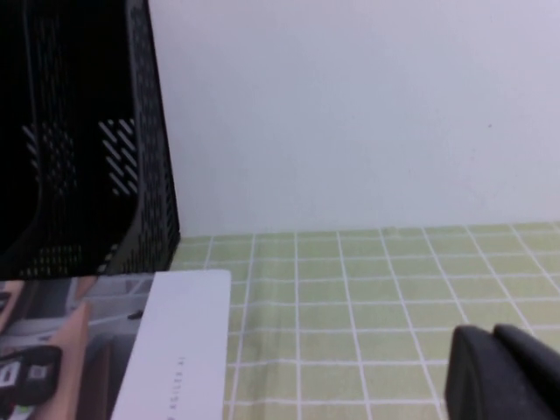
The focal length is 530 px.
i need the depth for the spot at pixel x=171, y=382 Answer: 24.4cm
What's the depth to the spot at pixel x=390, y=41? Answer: 51.8cm
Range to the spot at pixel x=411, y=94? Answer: 54.3cm
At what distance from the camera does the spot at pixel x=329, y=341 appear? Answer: 43.9cm
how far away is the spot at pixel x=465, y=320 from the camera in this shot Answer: 46.0cm
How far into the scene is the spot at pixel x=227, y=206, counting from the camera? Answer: 59.3cm
